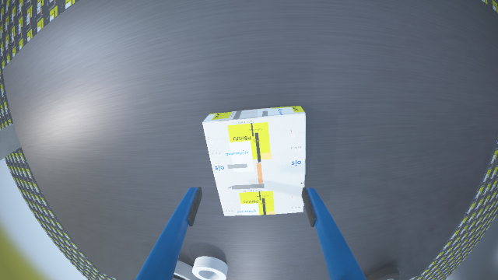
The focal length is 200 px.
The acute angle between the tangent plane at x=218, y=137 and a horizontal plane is 0°.
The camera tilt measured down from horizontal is 66°.
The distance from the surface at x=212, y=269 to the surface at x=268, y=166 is 0.191 meters.
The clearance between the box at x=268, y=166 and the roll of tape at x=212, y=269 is 0.120 meters.
